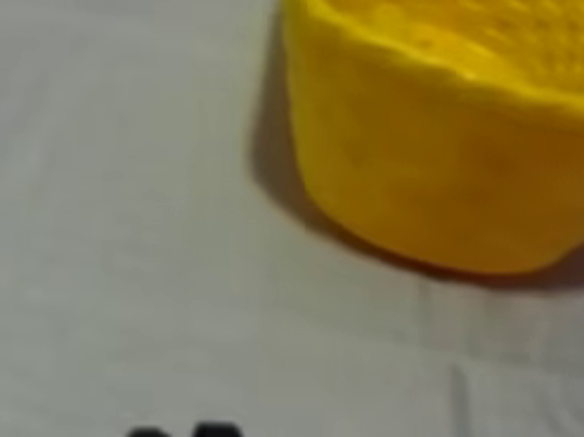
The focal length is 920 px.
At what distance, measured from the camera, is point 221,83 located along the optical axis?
444 millimetres

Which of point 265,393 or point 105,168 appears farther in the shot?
point 105,168

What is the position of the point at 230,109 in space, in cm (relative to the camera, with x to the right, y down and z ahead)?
(-2.9, -5.1, 43.1)

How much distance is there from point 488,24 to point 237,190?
0.201m

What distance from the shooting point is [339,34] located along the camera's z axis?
31.4 centimetres

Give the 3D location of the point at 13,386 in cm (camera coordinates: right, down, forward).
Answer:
(-9.4, 5.6, 29.6)

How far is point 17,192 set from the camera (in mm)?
362

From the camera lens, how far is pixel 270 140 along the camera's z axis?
0.422 m

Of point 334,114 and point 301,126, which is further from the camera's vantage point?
point 301,126

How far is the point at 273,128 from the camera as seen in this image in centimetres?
42.9

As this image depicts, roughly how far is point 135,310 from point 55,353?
0.036 metres

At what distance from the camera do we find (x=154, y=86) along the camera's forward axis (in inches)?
16.95

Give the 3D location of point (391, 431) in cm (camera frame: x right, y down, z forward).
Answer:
(3.6, 7.5, 32.1)

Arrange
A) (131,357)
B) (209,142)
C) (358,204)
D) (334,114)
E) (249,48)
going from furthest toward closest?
(249,48), (209,142), (358,204), (334,114), (131,357)

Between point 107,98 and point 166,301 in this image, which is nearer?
point 166,301

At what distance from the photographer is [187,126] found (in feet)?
1.359

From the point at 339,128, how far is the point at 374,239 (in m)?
0.056

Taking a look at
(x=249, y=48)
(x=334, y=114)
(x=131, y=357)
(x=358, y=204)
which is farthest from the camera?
(x=249, y=48)

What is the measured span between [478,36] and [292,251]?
209 millimetres

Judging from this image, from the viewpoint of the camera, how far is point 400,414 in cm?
32.8

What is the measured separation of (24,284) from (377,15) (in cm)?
26.9

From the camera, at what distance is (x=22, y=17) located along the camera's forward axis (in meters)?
0.449

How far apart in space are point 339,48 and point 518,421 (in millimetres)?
155
